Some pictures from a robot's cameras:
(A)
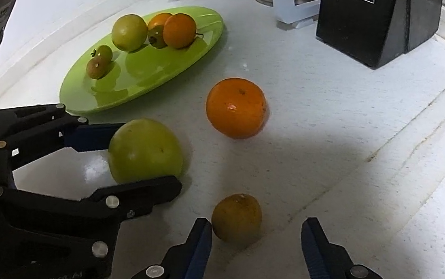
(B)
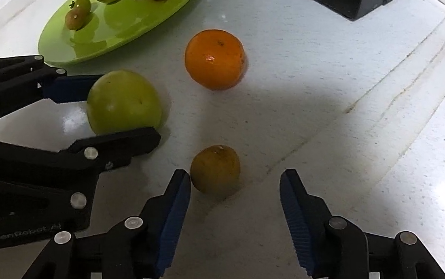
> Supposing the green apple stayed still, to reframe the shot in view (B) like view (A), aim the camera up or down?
Up
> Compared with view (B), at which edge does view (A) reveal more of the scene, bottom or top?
Top
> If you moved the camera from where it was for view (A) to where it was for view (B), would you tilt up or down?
Down
